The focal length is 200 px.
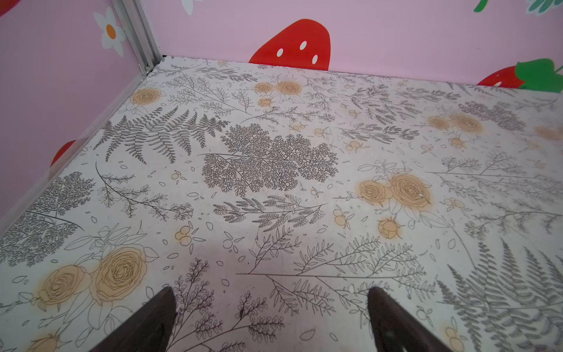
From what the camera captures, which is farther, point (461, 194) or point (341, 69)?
point (341, 69)

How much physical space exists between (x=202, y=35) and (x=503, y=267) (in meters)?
0.464

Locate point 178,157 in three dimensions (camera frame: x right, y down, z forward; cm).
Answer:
(-10.6, -2.6, 21.6)

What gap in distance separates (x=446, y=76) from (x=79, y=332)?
55.0 centimetres

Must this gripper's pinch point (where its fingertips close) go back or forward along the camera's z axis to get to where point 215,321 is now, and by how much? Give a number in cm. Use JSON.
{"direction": "forward", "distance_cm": 4.0}

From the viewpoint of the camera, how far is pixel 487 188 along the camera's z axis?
201 millimetres

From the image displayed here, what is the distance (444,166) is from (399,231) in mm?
106

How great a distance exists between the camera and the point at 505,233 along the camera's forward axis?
175mm

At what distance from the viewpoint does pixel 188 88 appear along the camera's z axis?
292 mm

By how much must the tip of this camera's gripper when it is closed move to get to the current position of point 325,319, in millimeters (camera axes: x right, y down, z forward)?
(36, 38, 42)

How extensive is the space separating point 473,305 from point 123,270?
26.2cm

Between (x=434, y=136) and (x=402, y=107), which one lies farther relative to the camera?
(x=402, y=107)

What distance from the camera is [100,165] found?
20.9cm

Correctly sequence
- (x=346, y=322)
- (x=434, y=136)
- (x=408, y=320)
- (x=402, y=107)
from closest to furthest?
(x=408, y=320) → (x=346, y=322) → (x=434, y=136) → (x=402, y=107)

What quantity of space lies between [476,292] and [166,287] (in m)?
0.231

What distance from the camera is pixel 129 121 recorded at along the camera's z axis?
9.77 inches

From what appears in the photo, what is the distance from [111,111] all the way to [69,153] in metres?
0.072

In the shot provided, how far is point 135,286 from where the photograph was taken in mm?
145

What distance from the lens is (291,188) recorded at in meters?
0.196

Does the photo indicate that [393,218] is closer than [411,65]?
Yes

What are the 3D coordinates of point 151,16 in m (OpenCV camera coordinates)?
(-0.199, -0.250, 0.317)

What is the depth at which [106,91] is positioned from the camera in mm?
285

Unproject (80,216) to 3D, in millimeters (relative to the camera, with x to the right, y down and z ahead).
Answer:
(-173, 28, 175)

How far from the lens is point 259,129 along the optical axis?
243mm

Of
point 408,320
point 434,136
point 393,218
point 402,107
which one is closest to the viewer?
point 408,320

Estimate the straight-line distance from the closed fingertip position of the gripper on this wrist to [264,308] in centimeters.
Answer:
5.6

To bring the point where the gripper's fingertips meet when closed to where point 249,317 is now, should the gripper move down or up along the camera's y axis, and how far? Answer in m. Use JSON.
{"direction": "down", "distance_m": 0.036}
